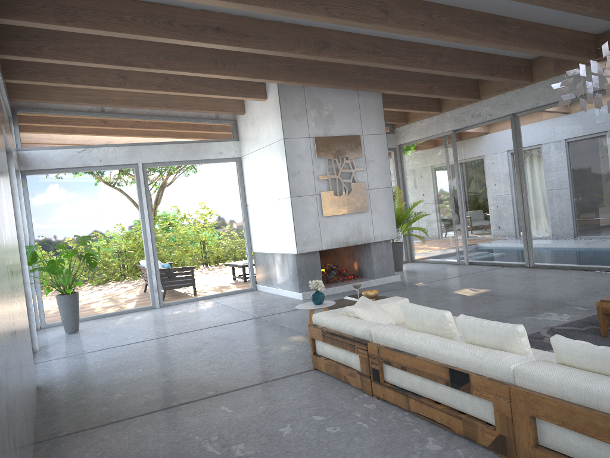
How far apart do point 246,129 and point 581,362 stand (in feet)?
27.4

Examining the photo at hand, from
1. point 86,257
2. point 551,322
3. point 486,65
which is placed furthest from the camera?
point 486,65

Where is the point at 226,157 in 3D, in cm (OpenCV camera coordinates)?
(-154, -141, 1041)

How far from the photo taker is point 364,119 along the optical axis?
9.38m

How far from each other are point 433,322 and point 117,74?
256 inches

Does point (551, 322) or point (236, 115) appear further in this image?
point (236, 115)

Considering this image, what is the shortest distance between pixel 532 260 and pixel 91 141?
811cm

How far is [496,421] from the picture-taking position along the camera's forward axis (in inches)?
112

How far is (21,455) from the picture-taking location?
2.79 meters

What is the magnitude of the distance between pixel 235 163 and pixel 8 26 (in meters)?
4.82

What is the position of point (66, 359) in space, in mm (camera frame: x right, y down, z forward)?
(-2887, 1582, 6393)

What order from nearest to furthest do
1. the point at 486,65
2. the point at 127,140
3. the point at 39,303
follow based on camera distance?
the point at 486,65
the point at 39,303
the point at 127,140

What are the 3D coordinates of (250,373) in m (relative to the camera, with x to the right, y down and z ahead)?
(-0.51, 1.35, 4.96)

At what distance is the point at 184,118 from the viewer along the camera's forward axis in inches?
397

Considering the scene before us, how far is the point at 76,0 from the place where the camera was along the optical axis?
5.67 metres

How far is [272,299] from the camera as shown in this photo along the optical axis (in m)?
9.24

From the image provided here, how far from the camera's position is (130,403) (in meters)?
4.48

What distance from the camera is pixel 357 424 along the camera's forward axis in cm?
350

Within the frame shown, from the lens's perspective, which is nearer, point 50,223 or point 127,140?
point 50,223

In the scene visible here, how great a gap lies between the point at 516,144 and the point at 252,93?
15.5ft

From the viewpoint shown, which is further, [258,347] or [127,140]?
[127,140]

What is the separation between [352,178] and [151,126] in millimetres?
3885

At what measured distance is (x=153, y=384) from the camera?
4.94m
